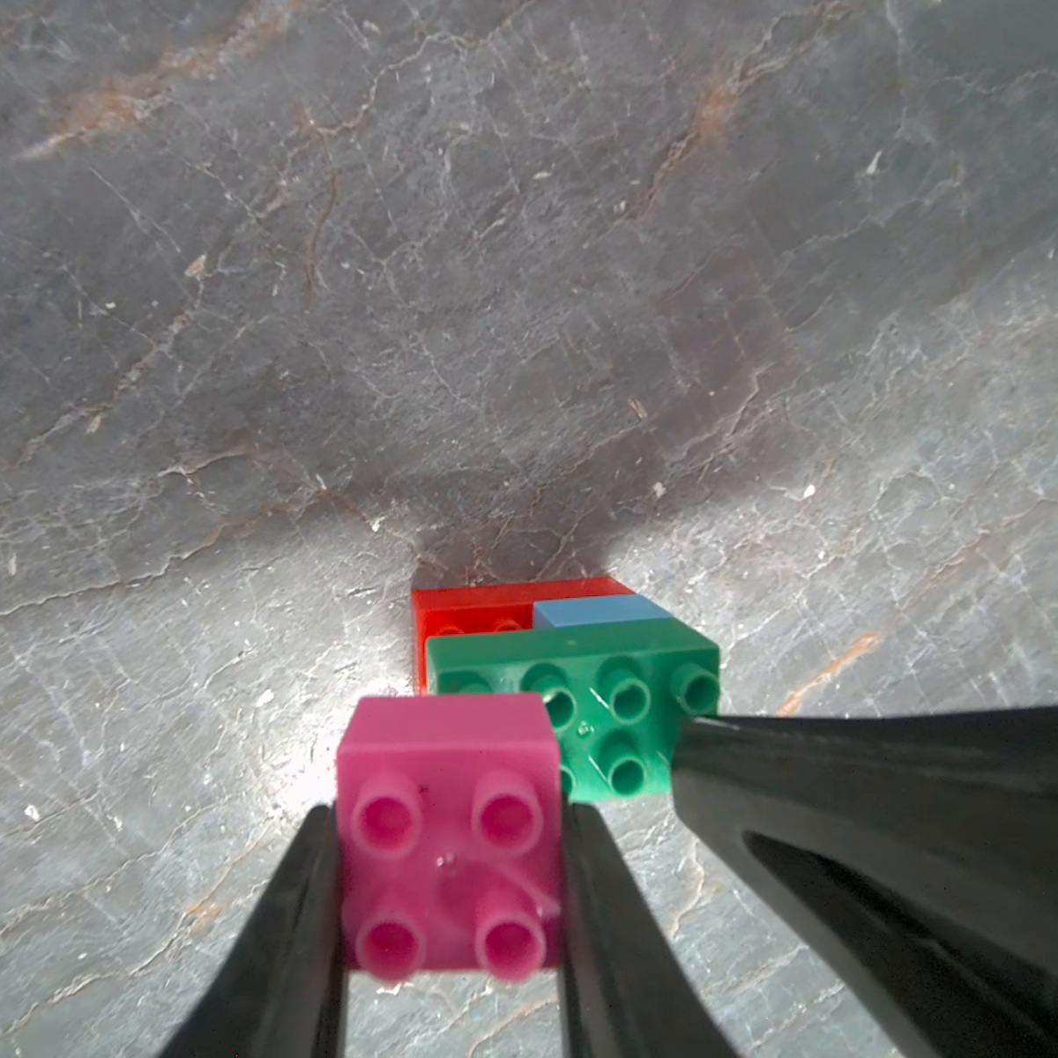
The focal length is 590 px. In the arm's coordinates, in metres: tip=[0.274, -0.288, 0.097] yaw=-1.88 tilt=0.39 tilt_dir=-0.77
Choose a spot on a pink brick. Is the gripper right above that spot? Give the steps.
Pink brick: pixel (447, 779)
Going straight down, the gripper lands at: (444, 849)
Error right in the picture ≈ -0.002 m
Error up in the picture ≈ 0.018 m
Picture right, in the arm's axes = (cos(yaw), sin(yaw)) = (cos(-1.88), sin(-1.88)) = (-0.304, -0.953)
Picture up, in the arm's axes = (-sin(yaw), cos(yaw)) = (0.953, -0.304)
Move = error right × picture right + error up × picture up = -0.002 × (-0.304, -0.953) + 0.018 × (0.953, -0.304) = (0.018, -0.004) m
Goal = tip + move = (0.274, -0.288) + (0.018, -0.004) = (0.292, -0.292) m
Distance to move = √(0.018² + (-0.004)²) = 0.018 m
Lined up (within 0.02 m)? 0.018 < 0.02, so yes
